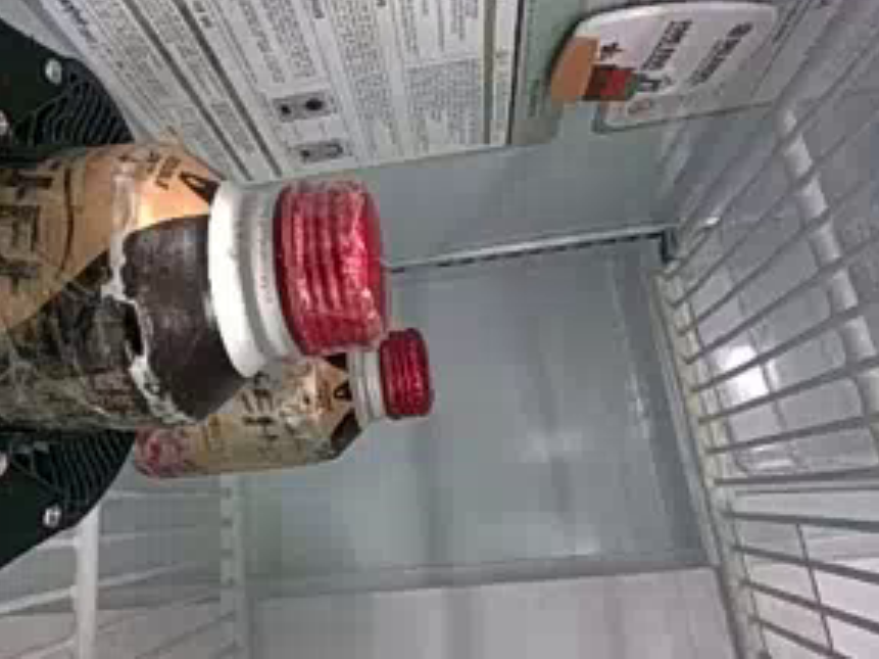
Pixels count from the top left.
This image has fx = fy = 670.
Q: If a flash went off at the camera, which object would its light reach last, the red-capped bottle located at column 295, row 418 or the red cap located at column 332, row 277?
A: the red-capped bottle
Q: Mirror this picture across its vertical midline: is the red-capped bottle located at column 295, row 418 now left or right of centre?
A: right
